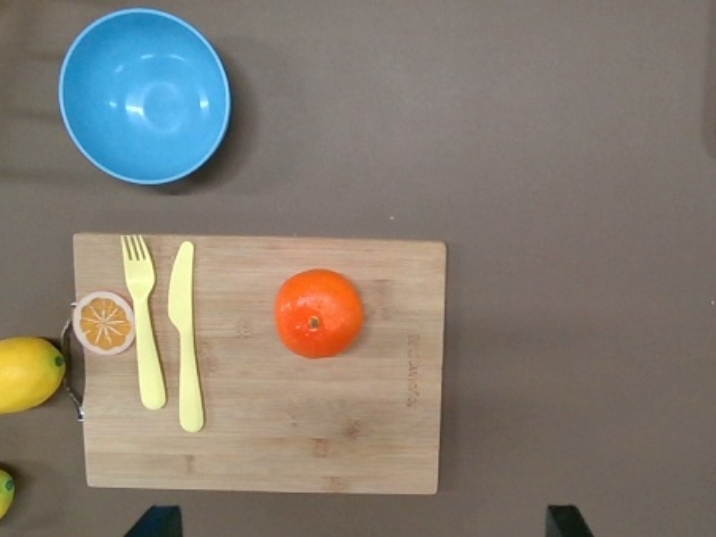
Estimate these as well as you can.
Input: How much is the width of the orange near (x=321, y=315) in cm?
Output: 7.2 centimetres.
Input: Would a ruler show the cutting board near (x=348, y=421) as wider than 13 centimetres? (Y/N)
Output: Y.
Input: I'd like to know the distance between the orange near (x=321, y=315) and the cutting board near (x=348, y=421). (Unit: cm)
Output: 12.5 centimetres.
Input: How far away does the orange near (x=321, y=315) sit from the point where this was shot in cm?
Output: 49.9 centimetres.
